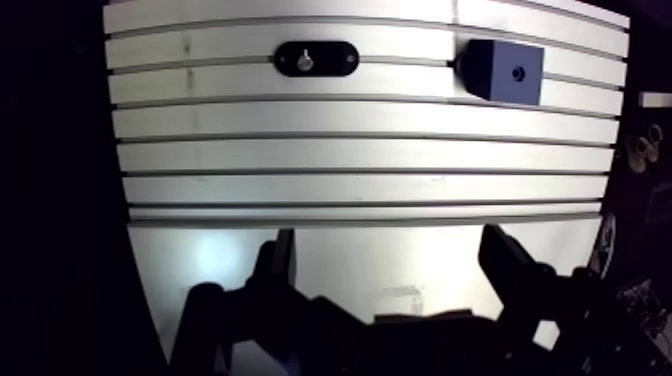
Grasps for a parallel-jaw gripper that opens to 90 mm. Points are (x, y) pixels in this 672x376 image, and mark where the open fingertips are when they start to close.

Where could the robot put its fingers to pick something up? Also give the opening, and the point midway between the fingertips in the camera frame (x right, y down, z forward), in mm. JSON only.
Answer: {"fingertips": [[496, 104], [501, 35]], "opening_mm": 90, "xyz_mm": [224, -153, 429]}

